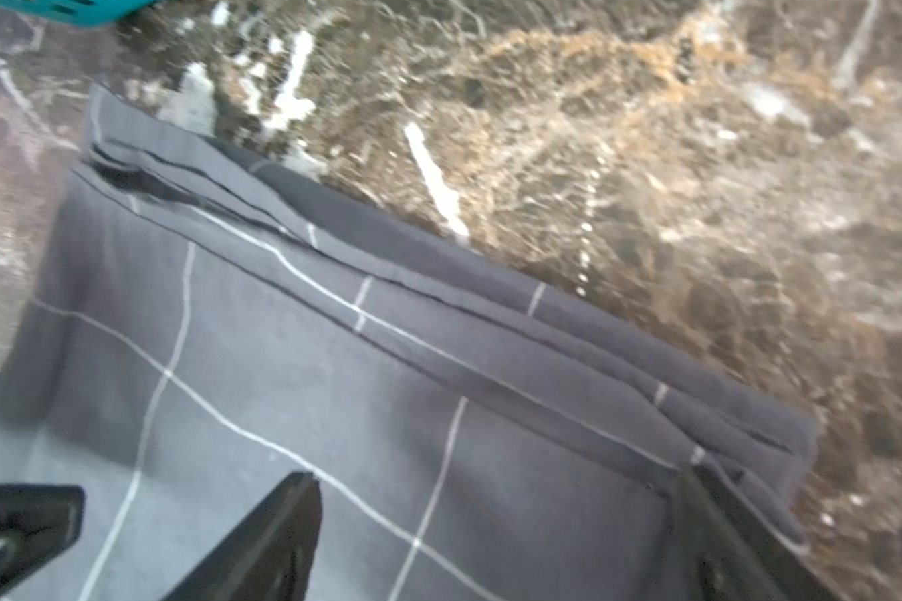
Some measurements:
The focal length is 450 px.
Query: how far sideways is the grey grid-lined cloth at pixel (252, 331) from the tool tip
Result: 7.9 cm left
Query: gripper pushed 3 cm where it points... still short of the grey grid-lined cloth? Return a boolean.
Result: true
